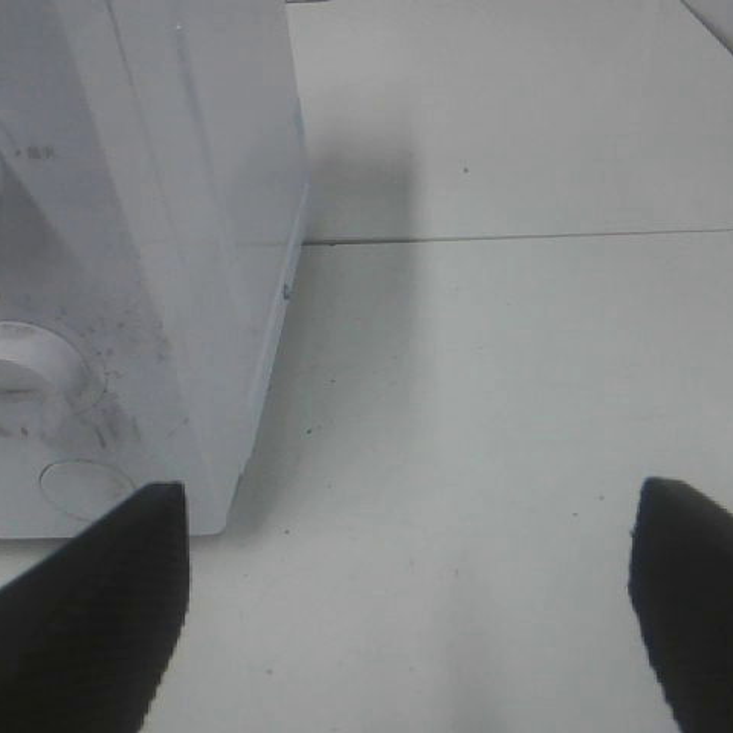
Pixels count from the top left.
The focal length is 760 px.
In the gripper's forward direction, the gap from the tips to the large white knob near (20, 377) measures 11.5 centimetres.
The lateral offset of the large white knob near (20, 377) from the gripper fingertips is 11.6 centimetres to the left.
